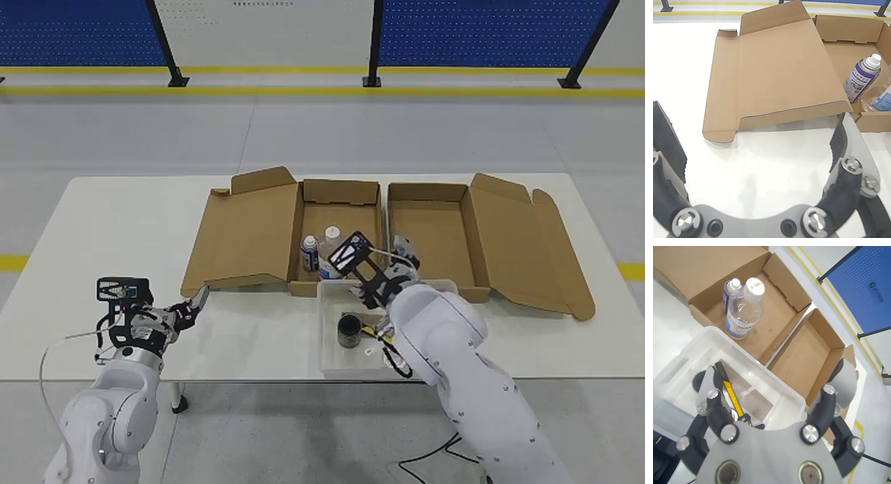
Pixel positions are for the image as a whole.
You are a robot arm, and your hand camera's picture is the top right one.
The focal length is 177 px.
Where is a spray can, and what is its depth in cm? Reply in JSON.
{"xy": [863, 78], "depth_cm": 32.4}
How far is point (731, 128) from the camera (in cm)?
32.9
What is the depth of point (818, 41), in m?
0.408
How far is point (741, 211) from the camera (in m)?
0.259
